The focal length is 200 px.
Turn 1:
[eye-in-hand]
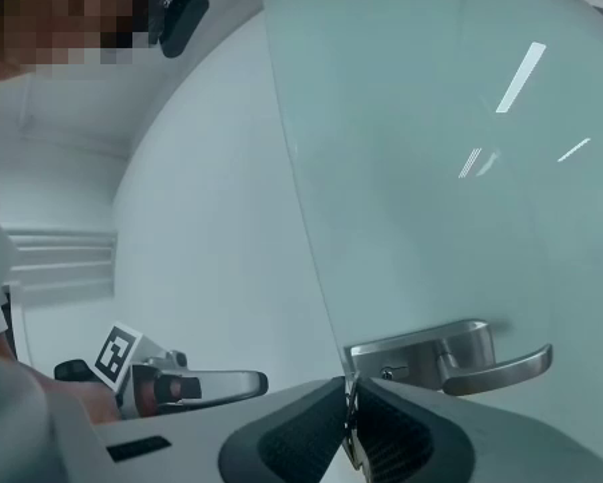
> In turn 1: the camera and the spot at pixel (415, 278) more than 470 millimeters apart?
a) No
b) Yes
a
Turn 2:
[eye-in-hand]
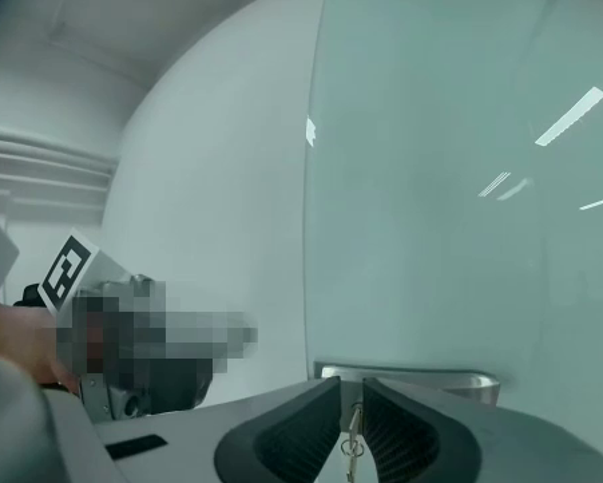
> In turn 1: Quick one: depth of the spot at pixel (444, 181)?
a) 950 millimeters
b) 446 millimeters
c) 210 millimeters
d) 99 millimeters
c
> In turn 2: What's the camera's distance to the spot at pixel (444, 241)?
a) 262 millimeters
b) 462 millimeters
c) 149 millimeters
c
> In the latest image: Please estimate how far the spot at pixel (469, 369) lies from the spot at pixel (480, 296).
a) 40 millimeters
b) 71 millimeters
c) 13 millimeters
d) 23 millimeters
b
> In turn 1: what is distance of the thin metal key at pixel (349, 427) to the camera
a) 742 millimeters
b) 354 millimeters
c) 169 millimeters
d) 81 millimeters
d
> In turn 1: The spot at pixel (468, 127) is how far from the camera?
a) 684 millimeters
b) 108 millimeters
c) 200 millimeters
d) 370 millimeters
c
